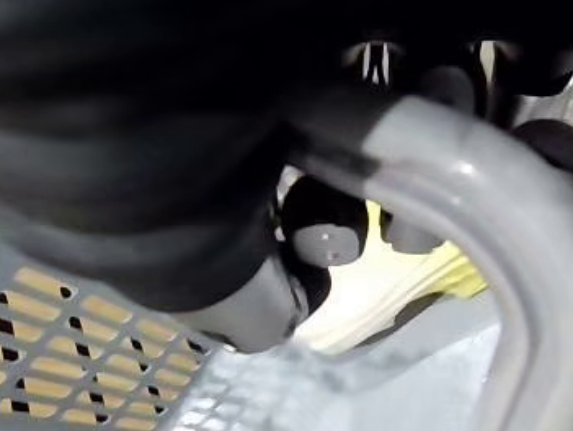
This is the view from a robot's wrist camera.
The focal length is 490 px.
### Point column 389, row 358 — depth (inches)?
Roughly 14 in.

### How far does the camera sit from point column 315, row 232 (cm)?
Roughly 10 cm.

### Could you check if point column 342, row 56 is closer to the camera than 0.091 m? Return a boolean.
True

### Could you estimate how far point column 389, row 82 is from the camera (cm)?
Roughly 9 cm.

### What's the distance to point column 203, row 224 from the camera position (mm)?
Roughly 64 mm.

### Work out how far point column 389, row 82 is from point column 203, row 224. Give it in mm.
Roughly 45 mm.

